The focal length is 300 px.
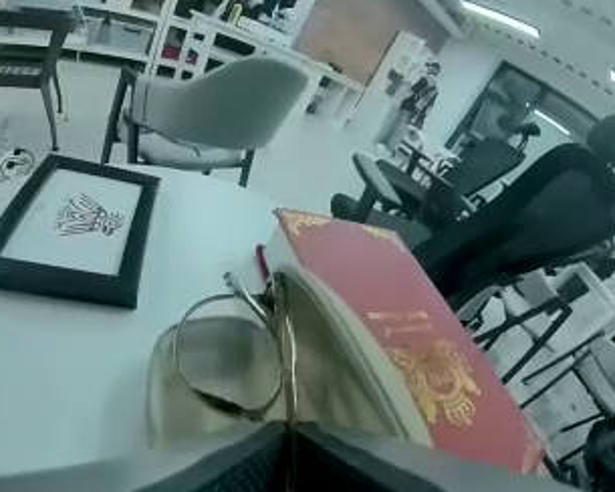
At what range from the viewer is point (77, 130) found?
156.0 cm

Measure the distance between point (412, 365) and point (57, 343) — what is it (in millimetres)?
235

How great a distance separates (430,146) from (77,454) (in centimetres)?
263.9

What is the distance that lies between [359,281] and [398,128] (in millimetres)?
5329

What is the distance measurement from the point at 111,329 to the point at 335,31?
5.057 m

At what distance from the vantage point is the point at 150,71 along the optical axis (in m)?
2.841

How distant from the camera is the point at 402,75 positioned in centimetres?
456.8

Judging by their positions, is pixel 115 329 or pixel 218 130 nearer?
pixel 115 329

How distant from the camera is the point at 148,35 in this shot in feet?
8.668

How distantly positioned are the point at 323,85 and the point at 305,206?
338.3 centimetres

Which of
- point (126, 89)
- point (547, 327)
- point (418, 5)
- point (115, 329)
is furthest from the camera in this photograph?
point (418, 5)

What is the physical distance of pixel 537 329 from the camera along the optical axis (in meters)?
1.159

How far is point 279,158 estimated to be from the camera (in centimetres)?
258.4

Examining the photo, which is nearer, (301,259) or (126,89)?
(301,259)

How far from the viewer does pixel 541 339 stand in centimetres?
113.3

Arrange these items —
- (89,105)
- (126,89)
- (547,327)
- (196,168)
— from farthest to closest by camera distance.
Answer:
(89,105)
(547,327)
(196,168)
(126,89)

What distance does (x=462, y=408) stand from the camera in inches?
7.74

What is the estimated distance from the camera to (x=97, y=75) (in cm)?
233.9

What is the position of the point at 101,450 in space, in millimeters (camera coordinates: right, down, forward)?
(-102, 99, 112)

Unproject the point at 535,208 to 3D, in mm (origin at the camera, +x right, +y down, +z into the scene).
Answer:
(481, -88, 564)

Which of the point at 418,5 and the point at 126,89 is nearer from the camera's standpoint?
the point at 126,89

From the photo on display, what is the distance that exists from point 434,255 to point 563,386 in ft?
7.815

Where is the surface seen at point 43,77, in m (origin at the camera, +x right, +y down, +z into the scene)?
(-1.237, -0.838, 1.081)
